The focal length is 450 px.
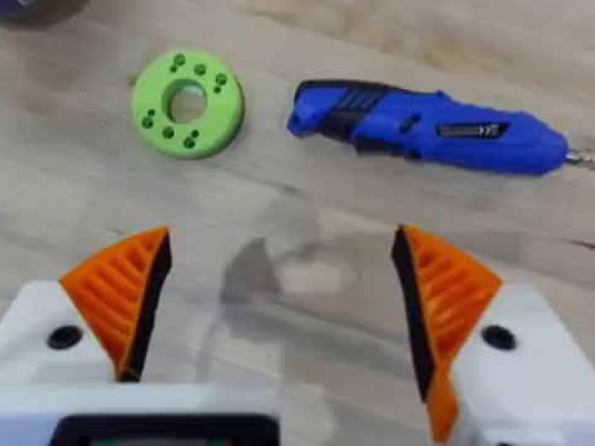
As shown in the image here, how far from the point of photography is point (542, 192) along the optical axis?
0.37 metres

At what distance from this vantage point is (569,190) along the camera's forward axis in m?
0.37

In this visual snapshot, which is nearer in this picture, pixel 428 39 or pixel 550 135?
pixel 550 135

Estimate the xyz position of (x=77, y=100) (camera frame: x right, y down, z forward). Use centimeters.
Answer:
(-19.0, -10.6, 38.0)

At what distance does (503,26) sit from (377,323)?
265 millimetres

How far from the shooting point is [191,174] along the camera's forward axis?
376 millimetres

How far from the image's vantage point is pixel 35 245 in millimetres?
375

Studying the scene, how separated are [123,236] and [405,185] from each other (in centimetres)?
23.8

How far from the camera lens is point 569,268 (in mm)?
369

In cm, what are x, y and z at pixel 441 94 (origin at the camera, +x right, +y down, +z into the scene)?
(10.7, -9.6, 34.4)

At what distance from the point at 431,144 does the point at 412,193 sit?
52 mm

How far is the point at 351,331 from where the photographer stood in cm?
36.8

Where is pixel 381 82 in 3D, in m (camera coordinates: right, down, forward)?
(0.069, -0.116, 0.378)

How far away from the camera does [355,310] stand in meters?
0.37

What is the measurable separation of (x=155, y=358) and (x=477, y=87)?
0.34 m

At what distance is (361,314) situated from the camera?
0.37 metres

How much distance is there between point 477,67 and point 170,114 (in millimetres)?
257

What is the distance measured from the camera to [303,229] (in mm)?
372

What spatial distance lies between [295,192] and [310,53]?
11.8 cm
